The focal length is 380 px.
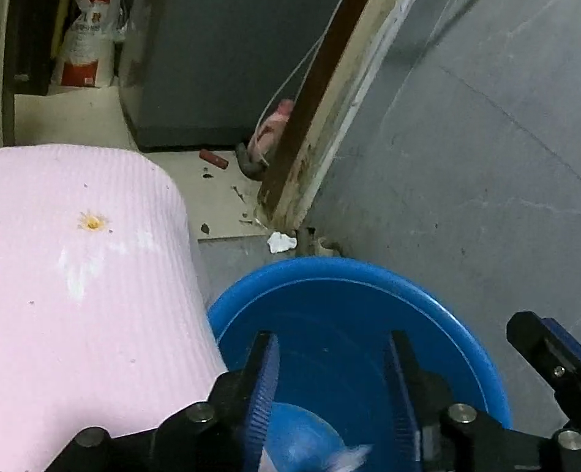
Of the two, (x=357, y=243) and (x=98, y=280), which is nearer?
(x=98, y=280)

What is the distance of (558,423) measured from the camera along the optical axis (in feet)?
1.59

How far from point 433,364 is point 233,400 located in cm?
31.2

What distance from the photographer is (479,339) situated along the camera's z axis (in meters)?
0.64

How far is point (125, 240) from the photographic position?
16.6cm

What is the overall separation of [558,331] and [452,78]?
65.3 centimetres

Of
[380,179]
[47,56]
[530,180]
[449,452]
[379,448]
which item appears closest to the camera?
[449,452]

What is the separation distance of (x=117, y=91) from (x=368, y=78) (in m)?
1.05

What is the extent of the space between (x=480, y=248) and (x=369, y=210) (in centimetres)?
31.7

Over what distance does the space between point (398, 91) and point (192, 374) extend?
0.81 metres

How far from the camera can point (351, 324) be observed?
374 millimetres

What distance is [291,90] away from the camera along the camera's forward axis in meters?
1.12

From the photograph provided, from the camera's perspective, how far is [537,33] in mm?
486

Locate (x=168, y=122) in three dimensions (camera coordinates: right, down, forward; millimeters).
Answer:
(-366, -334, 1041)

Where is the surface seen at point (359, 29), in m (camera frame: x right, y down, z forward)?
(0.133, -0.431, 0.687)

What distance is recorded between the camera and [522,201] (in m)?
0.56

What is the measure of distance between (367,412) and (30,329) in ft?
1.34

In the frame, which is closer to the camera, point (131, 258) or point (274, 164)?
point (131, 258)

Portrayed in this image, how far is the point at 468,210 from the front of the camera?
66.2 cm

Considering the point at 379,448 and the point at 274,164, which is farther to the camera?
the point at 274,164

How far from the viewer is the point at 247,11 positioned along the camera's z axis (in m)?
0.88

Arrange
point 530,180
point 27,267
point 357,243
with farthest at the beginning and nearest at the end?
point 357,243, point 530,180, point 27,267

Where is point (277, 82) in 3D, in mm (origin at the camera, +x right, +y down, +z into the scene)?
(-46, -470, 1086)
